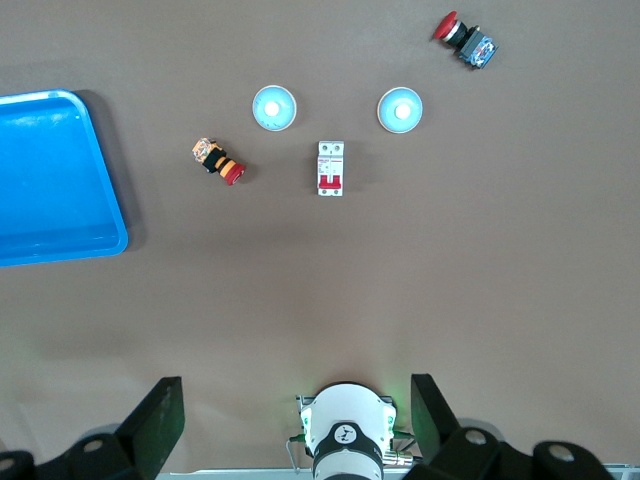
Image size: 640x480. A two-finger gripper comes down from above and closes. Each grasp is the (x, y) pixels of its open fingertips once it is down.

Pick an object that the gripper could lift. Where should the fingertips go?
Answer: [[312, 163], [349, 163]]

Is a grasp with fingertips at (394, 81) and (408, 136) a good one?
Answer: Yes

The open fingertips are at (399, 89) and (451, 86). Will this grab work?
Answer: No

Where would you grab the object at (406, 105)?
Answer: [[386, 137], [411, 81]]

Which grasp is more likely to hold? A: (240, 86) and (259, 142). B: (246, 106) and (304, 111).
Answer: B

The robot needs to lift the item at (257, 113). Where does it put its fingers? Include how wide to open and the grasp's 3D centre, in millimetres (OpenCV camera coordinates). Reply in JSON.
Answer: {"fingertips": [[267, 78], [283, 136]], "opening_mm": 82, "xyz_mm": [-68, -195, 565]}

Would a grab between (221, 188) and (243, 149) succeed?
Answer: Yes

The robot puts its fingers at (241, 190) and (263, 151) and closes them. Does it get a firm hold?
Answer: No

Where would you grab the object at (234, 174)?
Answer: [[211, 175], [230, 145]]

